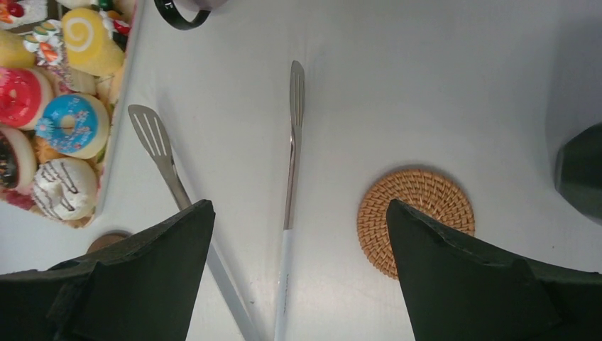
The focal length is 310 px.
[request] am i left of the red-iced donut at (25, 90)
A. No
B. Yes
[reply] A.
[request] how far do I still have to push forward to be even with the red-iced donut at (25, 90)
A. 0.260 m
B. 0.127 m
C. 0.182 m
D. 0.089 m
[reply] C.
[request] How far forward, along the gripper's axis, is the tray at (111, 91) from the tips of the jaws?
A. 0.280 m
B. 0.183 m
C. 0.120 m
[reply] B.
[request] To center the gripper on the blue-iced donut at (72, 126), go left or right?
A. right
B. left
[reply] B.
